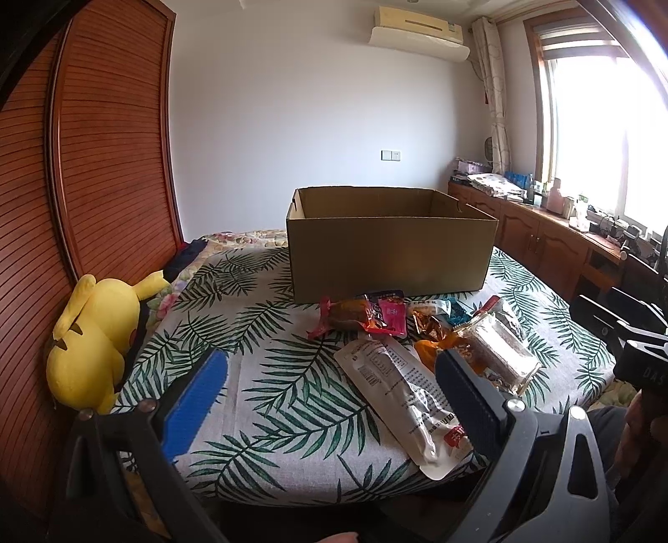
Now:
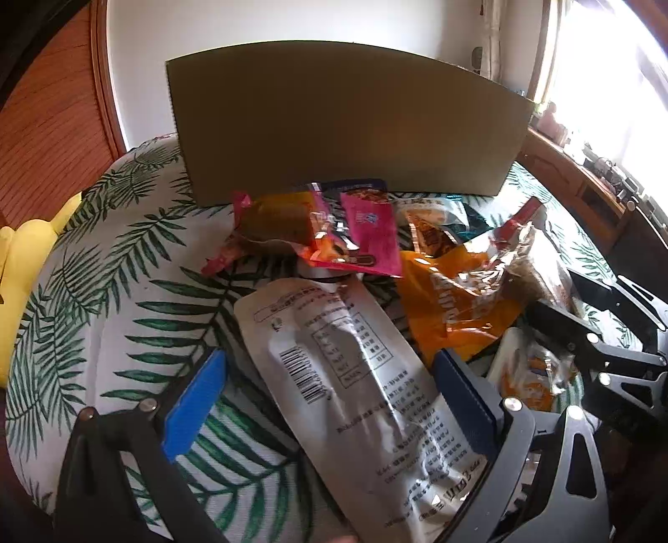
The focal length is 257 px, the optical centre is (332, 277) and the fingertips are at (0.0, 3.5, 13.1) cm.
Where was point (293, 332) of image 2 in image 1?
[362, 360]
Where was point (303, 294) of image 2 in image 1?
[364, 344]
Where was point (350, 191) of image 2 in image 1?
[383, 297]
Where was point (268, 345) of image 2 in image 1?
[352, 366]
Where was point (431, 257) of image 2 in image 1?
[424, 330]
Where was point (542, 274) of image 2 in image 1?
[486, 339]
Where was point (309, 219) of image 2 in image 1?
[365, 312]
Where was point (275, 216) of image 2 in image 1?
[348, 310]
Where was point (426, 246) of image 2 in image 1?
[422, 325]
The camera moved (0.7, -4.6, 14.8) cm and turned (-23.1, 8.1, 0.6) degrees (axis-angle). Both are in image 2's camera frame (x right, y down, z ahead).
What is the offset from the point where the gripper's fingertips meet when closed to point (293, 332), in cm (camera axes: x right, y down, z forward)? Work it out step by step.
Match in image 1: (362, 360)
Lens distortion: too large to triangulate
Estimated depth ≈ 11.3 cm
Right of the camera = (x - centre x) × depth / focal length = (293 - 332) × 11.3 / 257 = -1.7 cm
Down from the camera = (y - centre y) × depth / focal length = (332 - 277) × 11.3 / 257 = 2.4 cm
From the fingertips = (right, down, depth) - fingertips = (-1.7, 2.4, 11.3) - (0.0, 3.5, 13.1) = (-1.7, -1.1, -1.8) cm
Would the fingertips close on that exact spot? maybe
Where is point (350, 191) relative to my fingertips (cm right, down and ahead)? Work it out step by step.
Match in image 1: (383, 297)
Lens distortion: small
With the camera's turn undone = (383, 297) rotated by (23.1, -8.1, -0.6) degrees = (347, 190)
Disparity in x = 347 - 350 = -3 px, too small to triangulate
Estimated depth ≈ 18.0 cm
Right of the camera ≈ 1.3 cm
Down from the camera ≈ -6.3 cm
From the fingertips = (right, down, depth) - fingertips = (1.3, -6.3, 18.0) - (0.0, 3.5, 13.1) = (1.3, -9.8, 4.9) cm
Would the fingertips close on that exact spot? no
